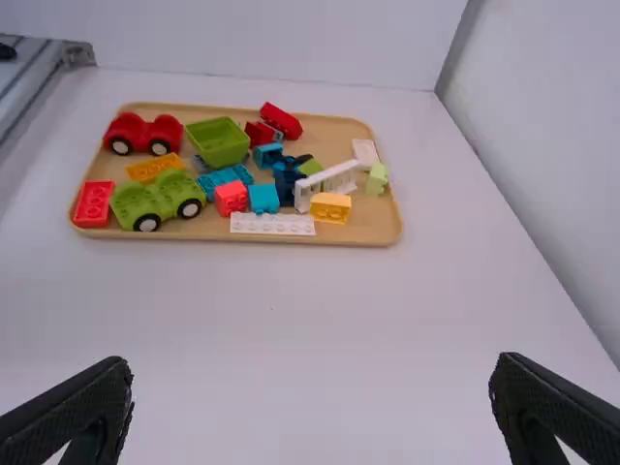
distance from the shallow tan rectangular tray at x=363, y=228 to the point at x=263, y=215 - 12.2 cm
depth reading for the shallow tan rectangular tray at x=363, y=228 - 46.4 cm
the point at x=313, y=368–the point at x=598, y=114 distance - 43.4 cm
straight-line distance the point at x=350, y=394 to the point at x=78, y=381 - 28.5 cm
nearer to lens (the point at x=78, y=381 / the point at x=313, y=368) - The point at x=78, y=381
